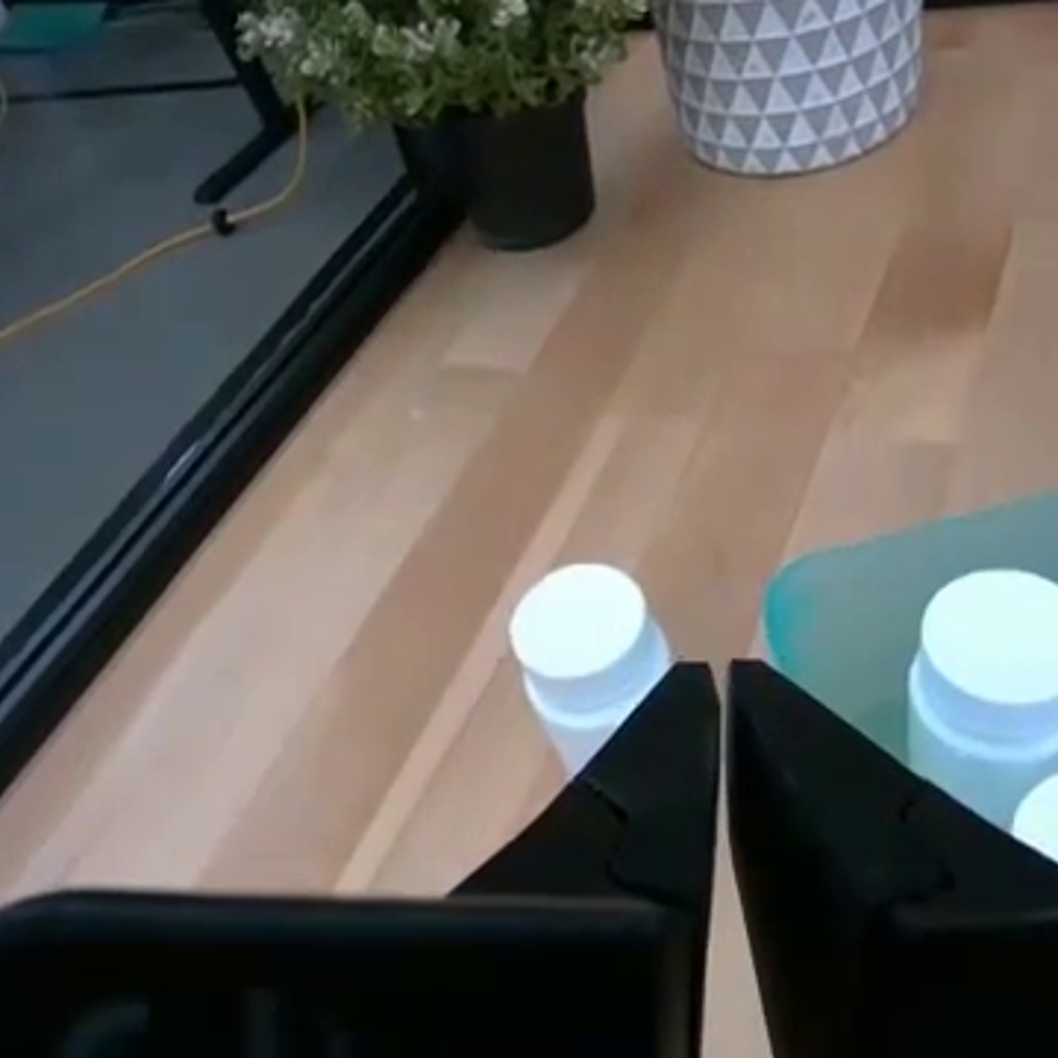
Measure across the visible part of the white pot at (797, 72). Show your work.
Physical span ≈ 12.1 cm
Edge pixels: (671, 88), (918, 88)
Span in the image = 918 - 671 = 247 px
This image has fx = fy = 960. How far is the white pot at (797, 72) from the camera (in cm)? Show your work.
Depth = focal length · physical span / span in the image = 960 · 12.1 / 247 = 47.0 cm
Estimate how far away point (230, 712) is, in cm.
33.2
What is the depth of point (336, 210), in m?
2.430
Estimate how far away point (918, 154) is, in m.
0.464
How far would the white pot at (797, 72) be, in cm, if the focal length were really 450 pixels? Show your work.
Depth = focal length · physical span / span in the image = 450 · 12.1 / 247 = 22.0 cm
